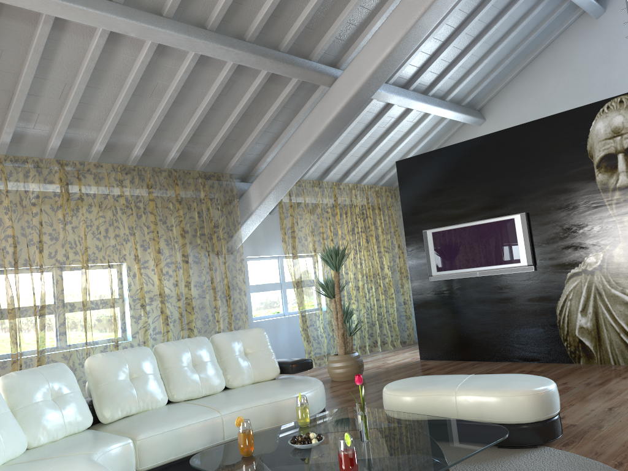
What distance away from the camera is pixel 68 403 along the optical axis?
3.16 metres

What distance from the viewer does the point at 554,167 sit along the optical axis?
18.8 feet

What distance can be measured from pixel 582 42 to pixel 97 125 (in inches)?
239

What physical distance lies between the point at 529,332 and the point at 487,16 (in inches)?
145

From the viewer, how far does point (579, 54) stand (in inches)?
281

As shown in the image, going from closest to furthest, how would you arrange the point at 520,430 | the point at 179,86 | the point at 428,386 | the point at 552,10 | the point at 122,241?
the point at 520,430
the point at 428,386
the point at 179,86
the point at 552,10
the point at 122,241

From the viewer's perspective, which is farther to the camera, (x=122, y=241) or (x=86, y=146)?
(x=122, y=241)

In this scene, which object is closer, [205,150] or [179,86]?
[179,86]

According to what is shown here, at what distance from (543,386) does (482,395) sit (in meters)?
0.36

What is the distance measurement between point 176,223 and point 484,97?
22.0 ft

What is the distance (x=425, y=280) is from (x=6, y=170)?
7.86 metres

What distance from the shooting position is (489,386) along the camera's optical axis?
10.9 ft

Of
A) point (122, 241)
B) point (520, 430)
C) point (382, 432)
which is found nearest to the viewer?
point (382, 432)

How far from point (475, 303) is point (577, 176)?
1.81 m

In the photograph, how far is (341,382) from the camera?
19.7 ft

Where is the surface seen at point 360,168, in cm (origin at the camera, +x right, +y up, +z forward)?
(71, 101, 829)

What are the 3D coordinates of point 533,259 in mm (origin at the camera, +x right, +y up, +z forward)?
(2387, -256, 5906)

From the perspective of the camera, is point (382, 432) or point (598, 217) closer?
point (382, 432)

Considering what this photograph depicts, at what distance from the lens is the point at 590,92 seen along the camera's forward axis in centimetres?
705

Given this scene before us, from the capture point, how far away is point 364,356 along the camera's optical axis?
26.0 feet

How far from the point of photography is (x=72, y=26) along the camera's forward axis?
4300mm

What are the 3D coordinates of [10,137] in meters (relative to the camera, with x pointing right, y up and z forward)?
(-2.73, 0.88, 4.90)

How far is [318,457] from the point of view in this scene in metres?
2.47
